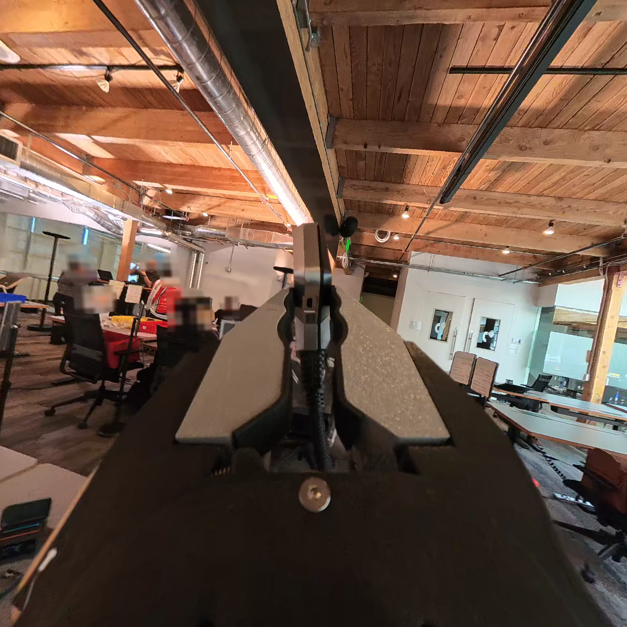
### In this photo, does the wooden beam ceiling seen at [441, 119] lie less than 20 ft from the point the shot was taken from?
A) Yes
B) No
A

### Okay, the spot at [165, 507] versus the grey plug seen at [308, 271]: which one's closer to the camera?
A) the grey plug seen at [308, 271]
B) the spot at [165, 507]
B

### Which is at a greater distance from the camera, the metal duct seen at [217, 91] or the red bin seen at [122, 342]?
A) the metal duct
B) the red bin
B

